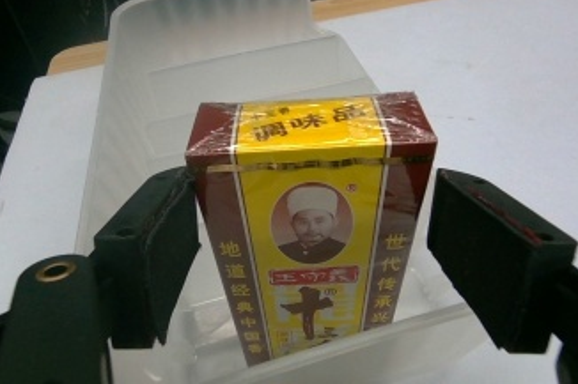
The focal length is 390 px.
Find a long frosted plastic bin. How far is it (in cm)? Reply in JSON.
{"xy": [222, 41], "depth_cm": 26.9}
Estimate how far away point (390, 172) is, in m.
0.09
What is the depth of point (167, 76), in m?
0.24
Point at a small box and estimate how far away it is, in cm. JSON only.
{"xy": [309, 167], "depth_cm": 8.7}
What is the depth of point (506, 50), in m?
0.33
